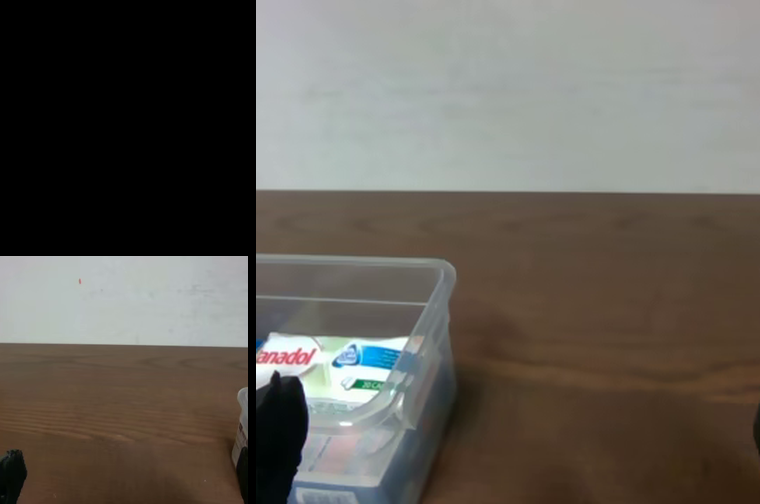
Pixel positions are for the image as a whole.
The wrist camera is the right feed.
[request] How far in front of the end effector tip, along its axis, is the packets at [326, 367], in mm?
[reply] 145 millimetres from the fingertips.
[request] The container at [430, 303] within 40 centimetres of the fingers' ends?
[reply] Yes.
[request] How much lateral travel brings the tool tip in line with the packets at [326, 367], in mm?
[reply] Should be 123 millimetres left.
